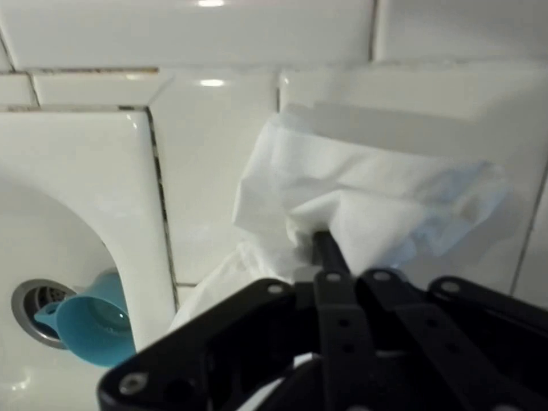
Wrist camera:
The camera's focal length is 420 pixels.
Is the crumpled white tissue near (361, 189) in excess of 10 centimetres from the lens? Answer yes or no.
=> Yes
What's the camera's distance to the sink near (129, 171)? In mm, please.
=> ~199 millimetres
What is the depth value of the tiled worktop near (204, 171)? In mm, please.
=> ~195 millimetres
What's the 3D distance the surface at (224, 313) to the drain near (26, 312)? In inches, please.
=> ~21 inches
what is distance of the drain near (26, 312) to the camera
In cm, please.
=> ~54 centimetres
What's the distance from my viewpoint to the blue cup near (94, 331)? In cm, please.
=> ~46 centimetres
